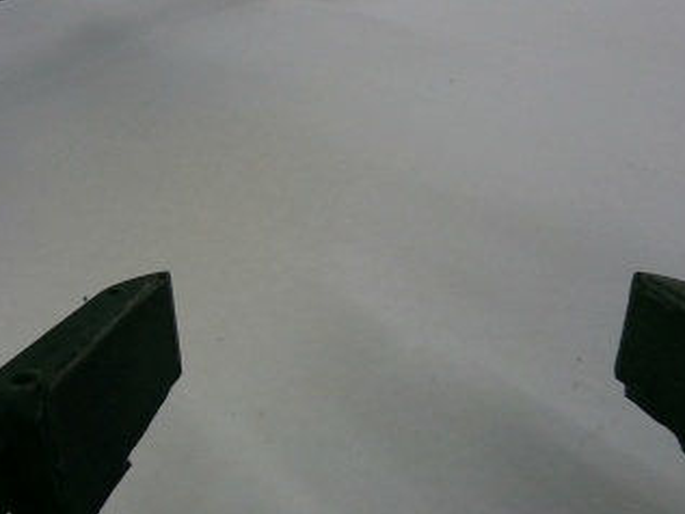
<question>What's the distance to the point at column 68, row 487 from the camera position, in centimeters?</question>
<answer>6.1</answer>
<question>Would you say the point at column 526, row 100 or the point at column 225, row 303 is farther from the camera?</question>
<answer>point at column 526, row 100</answer>
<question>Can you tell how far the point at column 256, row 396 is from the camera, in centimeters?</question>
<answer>14.5</answer>
